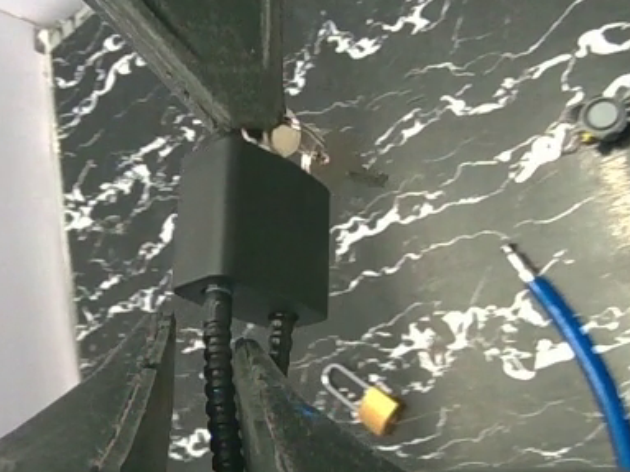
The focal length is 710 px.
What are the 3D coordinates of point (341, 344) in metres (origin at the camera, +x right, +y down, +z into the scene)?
(0.019, 0.090, 0.593)

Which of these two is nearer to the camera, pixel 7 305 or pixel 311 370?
pixel 311 370

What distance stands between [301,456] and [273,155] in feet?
0.244

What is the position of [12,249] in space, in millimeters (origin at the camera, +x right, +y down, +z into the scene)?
(-360, 15, 805)

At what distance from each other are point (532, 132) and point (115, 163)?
47.0 cm

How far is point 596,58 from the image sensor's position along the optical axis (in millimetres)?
506

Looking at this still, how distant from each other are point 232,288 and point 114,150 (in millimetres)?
718

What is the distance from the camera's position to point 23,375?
0.763m

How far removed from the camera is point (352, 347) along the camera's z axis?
0.585 m

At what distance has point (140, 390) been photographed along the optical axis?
0.345 feet

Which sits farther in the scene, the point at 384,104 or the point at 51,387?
the point at 51,387

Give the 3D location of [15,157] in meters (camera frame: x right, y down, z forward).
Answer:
(-0.377, -0.100, 0.856)

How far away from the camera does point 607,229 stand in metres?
0.487

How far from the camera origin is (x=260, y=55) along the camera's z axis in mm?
155

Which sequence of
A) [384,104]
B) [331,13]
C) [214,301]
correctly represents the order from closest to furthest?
1. [214,301]
2. [384,104]
3. [331,13]

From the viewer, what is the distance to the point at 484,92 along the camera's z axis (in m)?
0.550

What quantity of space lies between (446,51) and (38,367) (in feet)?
1.811

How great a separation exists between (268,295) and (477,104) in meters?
0.448

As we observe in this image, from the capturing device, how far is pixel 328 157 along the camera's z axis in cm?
62.0

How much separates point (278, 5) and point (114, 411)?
100 millimetres

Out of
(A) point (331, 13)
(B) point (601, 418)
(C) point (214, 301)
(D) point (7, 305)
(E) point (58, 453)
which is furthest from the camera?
(D) point (7, 305)

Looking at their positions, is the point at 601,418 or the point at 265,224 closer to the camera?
the point at 265,224

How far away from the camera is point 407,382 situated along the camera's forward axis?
553 mm
